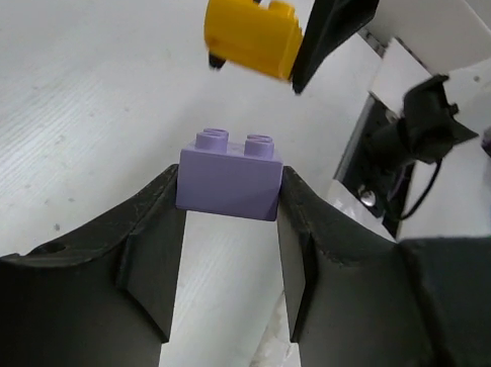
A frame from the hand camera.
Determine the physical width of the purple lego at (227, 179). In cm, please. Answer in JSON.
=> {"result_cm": 3.1}
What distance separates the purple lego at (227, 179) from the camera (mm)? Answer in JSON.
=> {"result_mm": 120}
